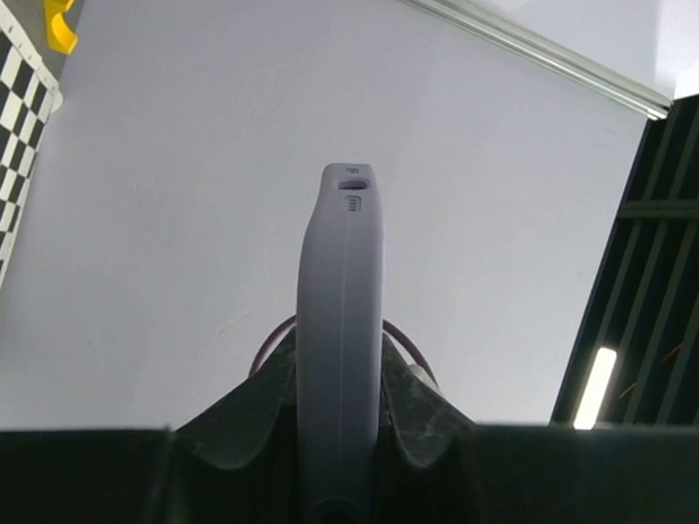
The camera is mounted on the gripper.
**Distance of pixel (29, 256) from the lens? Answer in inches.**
31.3 inches

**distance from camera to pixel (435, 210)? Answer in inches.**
37.0 inches

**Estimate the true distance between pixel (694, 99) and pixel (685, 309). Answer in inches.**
36.8 inches

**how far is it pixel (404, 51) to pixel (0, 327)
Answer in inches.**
28.7 inches

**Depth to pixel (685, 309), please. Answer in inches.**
90.6 inches

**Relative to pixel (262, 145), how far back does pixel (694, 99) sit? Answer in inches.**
63.8 inches

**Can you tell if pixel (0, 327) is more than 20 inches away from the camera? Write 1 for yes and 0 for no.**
1

